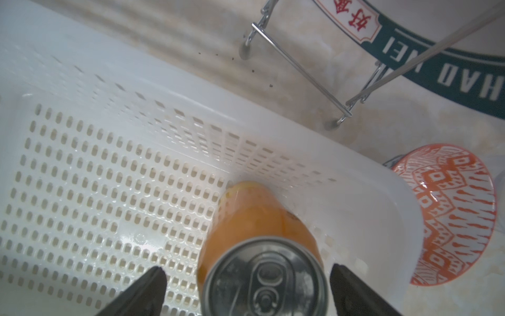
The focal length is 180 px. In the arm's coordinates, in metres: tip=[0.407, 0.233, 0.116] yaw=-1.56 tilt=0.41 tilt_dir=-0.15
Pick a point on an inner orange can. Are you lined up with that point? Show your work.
Inner orange can: at (259, 219)
Spot straight below the gripper: (250, 267)
Gap right in the image ≈ 0.004 m
Gap up in the image ≈ 0.025 m
Image right, in the arm's axes = (cos(yaw), sin(yaw)) = (cos(-1.56), sin(-1.56)) = (0.011, -1.000)
Image up, in the arm's axes = (-sin(yaw), cos(yaw)) = (1.000, 0.011)
Move = gap right × image right + gap up × image up = 0.004 × (0.011, -1.000) + 0.025 × (1.000, 0.011) = (0.025, -0.004) m
Goal = tip + move = (0.407, 0.233) + (0.025, -0.004) = (0.432, 0.229) m
Distance to move = √(0.025² + (-0.004)²) = 0.025 m
Lined up (within 0.02 m)? 0.025 ≥ 0.02, so no
